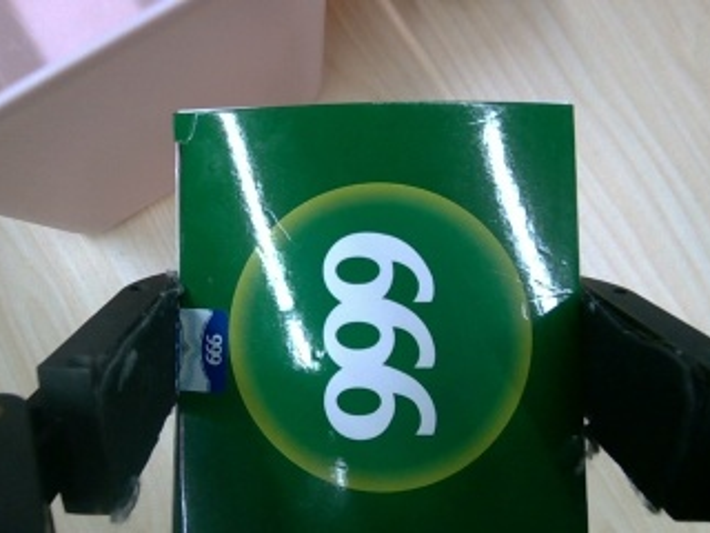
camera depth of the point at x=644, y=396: 73 mm
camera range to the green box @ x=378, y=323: 84 mm
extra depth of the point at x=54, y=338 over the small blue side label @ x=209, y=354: 143 mm
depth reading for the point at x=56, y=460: 61 mm
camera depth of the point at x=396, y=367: 84 mm
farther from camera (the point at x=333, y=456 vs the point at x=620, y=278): the point at x=620, y=278
